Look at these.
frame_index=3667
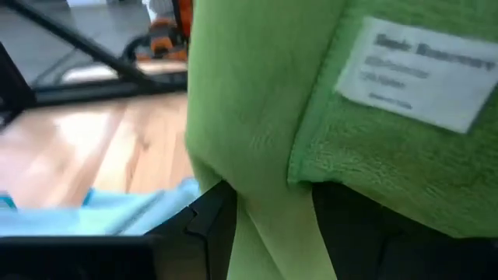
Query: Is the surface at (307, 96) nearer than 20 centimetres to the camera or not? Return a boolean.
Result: true
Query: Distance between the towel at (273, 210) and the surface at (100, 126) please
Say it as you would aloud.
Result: forty centimetres
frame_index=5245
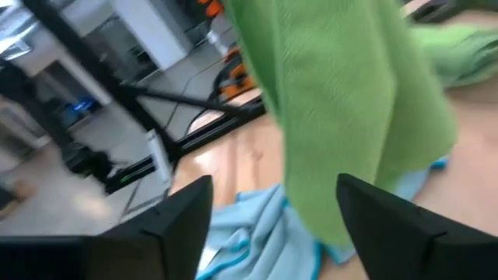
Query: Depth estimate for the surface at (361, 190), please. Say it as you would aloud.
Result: nine centimetres
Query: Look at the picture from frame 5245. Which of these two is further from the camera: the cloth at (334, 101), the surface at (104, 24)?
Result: the surface at (104, 24)
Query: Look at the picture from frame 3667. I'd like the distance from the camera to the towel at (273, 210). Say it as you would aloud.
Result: ten centimetres
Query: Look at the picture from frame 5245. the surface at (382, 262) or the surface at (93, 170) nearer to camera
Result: the surface at (382, 262)
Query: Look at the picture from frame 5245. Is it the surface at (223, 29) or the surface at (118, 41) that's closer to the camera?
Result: the surface at (223, 29)
